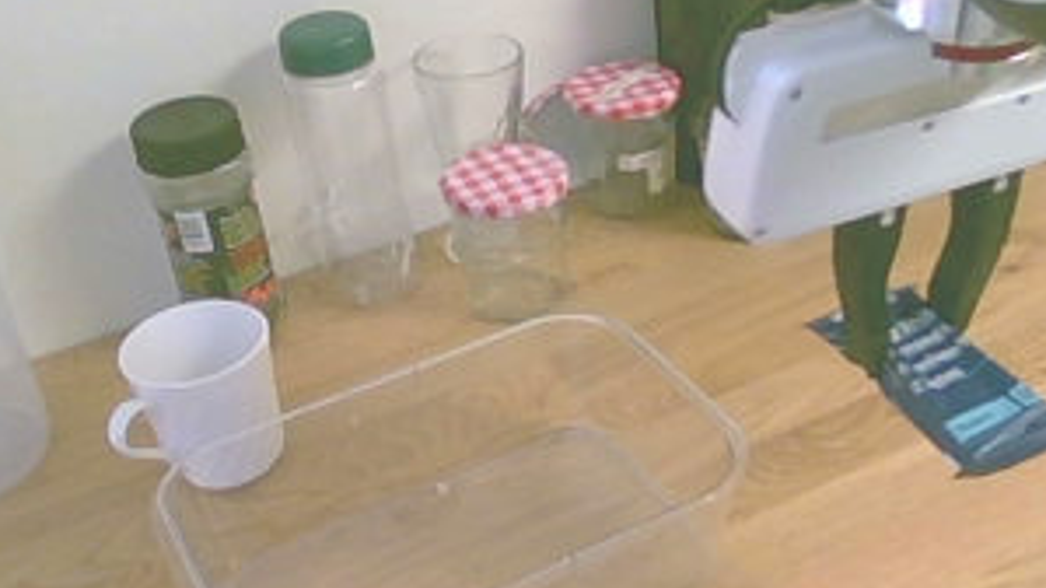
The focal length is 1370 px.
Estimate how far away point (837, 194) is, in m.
0.512
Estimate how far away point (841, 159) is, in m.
0.503
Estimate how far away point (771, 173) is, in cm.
49.2
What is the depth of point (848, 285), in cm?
57.9
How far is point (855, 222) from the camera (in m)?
0.540
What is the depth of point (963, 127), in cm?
52.1
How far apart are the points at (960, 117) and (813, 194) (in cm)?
6.5
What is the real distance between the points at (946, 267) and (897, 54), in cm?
13.4
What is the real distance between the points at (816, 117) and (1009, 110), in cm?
9.0
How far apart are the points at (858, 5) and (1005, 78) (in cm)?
7.4
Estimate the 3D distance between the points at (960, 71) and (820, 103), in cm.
5.4
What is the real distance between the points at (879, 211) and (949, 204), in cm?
5.4
